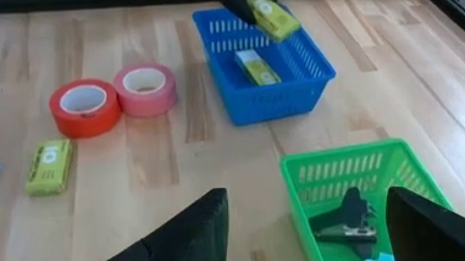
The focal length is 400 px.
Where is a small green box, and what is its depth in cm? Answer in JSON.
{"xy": [46, 179], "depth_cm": 32.8}
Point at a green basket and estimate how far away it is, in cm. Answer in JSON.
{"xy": [377, 166], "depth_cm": 34.7}
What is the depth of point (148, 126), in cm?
40.0
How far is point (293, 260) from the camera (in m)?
0.314
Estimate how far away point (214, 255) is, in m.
0.087
